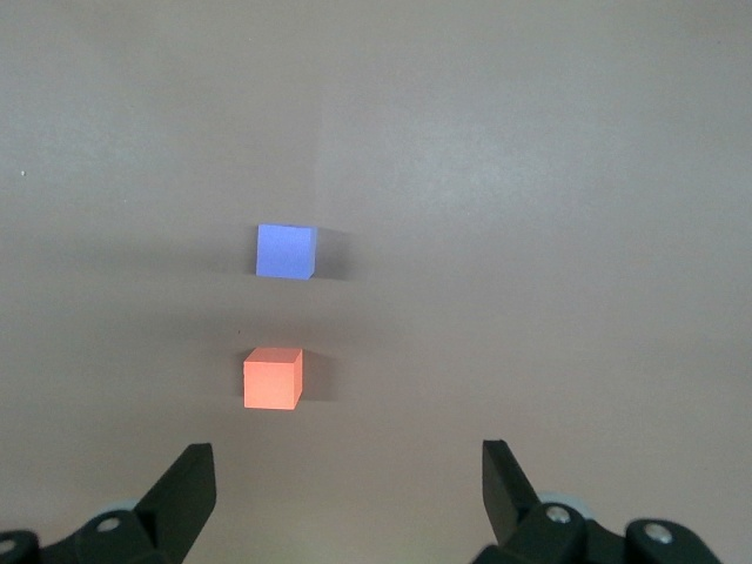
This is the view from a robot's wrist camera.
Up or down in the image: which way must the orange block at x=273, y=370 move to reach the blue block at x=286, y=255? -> up
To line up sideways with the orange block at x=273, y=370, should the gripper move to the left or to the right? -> left
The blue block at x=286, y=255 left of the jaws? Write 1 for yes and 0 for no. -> 1
